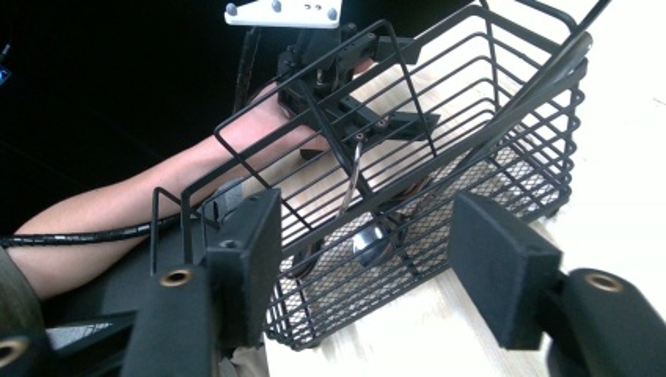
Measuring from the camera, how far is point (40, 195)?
102.3cm

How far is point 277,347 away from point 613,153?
0.286 m

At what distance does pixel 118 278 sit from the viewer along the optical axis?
1.077ft

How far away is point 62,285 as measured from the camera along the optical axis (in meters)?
0.328

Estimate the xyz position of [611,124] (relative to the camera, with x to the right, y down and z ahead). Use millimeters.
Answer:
(205, -47, 248)

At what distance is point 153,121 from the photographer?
112.6 cm

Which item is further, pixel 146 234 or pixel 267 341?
pixel 146 234

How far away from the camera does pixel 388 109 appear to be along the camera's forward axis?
0.359 m

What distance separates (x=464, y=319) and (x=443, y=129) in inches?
6.59

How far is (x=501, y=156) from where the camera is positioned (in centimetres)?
26.9

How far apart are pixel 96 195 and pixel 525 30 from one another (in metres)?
0.368

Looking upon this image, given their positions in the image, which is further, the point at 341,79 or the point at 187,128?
the point at 187,128

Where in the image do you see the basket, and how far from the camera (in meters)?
[440, 157], 0.138 meters

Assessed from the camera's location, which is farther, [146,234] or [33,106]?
[33,106]

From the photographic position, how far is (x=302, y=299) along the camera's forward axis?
0.270 meters

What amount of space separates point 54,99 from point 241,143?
1.005 metres

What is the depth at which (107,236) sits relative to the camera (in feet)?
1.031

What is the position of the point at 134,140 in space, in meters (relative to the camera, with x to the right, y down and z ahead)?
(-0.668, -0.161, 1.144)
